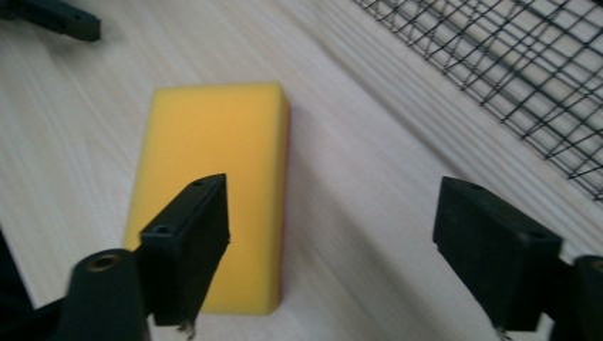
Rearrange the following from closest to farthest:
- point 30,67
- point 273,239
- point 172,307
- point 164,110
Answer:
point 172,307
point 273,239
point 164,110
point 30,67

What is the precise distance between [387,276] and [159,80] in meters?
0.18

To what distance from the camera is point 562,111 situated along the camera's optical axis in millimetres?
155

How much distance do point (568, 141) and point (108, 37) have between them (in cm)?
28.9

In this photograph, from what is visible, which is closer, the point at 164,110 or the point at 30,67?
the point at 164,110

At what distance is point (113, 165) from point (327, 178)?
0.431 feet

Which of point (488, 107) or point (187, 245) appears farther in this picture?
point (488, 107)

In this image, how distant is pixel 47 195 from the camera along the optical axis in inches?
7.45

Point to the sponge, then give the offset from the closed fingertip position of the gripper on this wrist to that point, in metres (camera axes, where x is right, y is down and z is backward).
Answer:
(212, 137), offset (-0.051, -0.022, -0.036)

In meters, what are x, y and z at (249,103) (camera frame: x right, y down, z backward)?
(-0.025, -0.033, -0.150)

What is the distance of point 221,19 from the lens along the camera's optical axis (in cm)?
20.8

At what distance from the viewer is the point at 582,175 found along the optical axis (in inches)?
5.67

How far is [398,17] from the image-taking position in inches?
7.37

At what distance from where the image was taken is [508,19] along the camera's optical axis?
0.574ft

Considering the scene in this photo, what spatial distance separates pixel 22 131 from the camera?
208 mm

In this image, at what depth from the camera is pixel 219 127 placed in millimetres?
149

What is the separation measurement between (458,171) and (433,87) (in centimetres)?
4.9

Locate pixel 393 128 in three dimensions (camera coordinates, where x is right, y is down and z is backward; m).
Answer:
(0.050, -0.023, -0.168)
